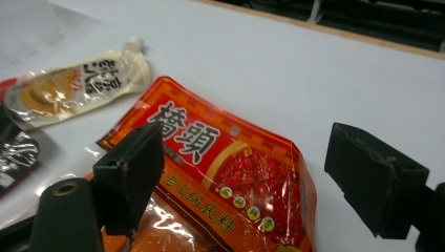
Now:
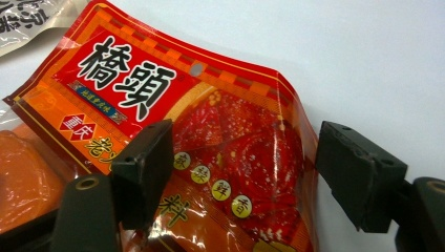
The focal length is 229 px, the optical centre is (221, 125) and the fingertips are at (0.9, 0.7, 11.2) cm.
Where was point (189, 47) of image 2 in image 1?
[228, 115]
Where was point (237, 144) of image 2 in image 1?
[264, 183]
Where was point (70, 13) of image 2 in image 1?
[139, 82]
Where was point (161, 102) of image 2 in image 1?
[209, 151]
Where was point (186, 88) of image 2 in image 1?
[227, 143]
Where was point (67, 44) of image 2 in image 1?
[141, 105]
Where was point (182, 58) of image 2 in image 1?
[223, 121]
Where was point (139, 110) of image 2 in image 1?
[194, 156]
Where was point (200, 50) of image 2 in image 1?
[237, 118]
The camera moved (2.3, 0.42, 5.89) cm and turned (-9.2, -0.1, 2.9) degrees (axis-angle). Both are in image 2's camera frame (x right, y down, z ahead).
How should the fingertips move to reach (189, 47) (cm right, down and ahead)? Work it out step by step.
Same point in image 1: (228, 115)
Lens distortion: small
Without the rotation = (228, 115) rotated by (9.2, 0.1, -2.9) degrees = (227, 77)
Parallax in x = 227 - 189 = 38 px
Pixels from centre = 227 - 221 = 6 px
Depth = (focal length * move right - pixels from centre * move ahead) / parallax = (229 * 2.3 - 6 * 5.89) / 38 = (526.7 - 35.34) / 38 = 491.36 / 38 = 12.9 cm
Right of the camera = (x - centre x) * depth / focal length = (189 - 221) * 12.9 / 229 = -1.8 cm
Down from the camera = (y - centre y) * depth / focal length = (47 - 125) * 12.9 / 229 = -4.4 cm
From the fingertips = (right, down, depth) - fingertips = (-1.8, -4.4, 12.9) - (0.9, 0.7, 11.2) = (-2.7, -5.1, 1.7) cm
Between the fingers? no
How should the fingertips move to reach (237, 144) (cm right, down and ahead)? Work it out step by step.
Same point in image 1: (264, 183)
Lens distortion: small
Without the rotation = (264, 183) rotated by (9.2, 0.1, -2.9) degrees = (265, 143)
Parallax in x = 265 - 237 = 28 px
Pixels from centre = 265 - 221 = 44 px
Depth = (focal length * move right - pixels from centre * move ahead) / parallax = (229 * 2.3 - 44 * 5.89) / 28 = (526.7 - 259.16) / 28 = 267.54 / 28 = 9.6 cm
Right of the camera = (x - centre x) * depth / focal length = (237 - 221) * 9.6 / 229 = 0.7 cm
Down from the camera = (y - centre y) * depth / focal length = (144 - 125) * 9.6 / 229 = 0.8 cm
From the fingertips = (right, down, depth) - fingertips = (0.7, 0.8, 9.6) - (0.9, 0.7, 11.2) = (-0.2, 0.1, -1.6) cm
Between the fingers? yes
